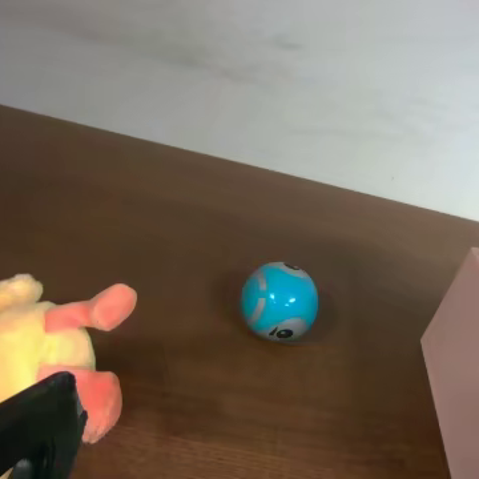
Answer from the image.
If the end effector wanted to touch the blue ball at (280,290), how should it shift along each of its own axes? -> Left 0.3 in, down 3.8 in, forward 7.6 in
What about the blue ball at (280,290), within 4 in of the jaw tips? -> No
